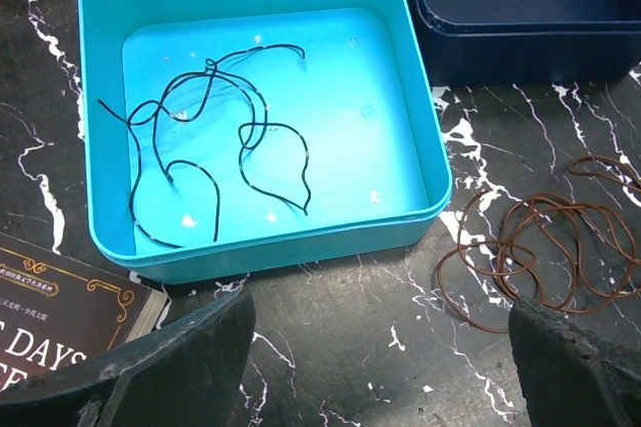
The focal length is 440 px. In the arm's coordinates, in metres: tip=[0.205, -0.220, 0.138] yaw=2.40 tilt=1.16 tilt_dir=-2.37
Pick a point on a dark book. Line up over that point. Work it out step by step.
Dark book: pixel (35, 315)
Spot straight below the gripper: (353, 332)
Gap right in the image ≈ -0.175 m
Gap up in the image ≈ 0.005 m
Image right, in the arm's axes = (cos(yaw), sin(yaw)) = (cos(2.40), sin(2.40)) = (-0.737, 0.675)
Image up, in the arm's axes = (-sin(yaw), cos(yaw)) = (-0.675, -0.737)
Move = gap right * image right + gap up * image up = -0.175 * (-0.737, 0.675) + 0.005 * (-0.675, -0.737) = (0.126, -0.122) m
Goal = tip + move = (0.205, -0.220) + (0.126, -0.122) = (0.331, -0.342) m
Distance to move = sqrt(0.126^2 + (-0.122)^2) = 0.175 m
Lined up before the move (within 0.02 m)? 0.175 >= 0.02, so no
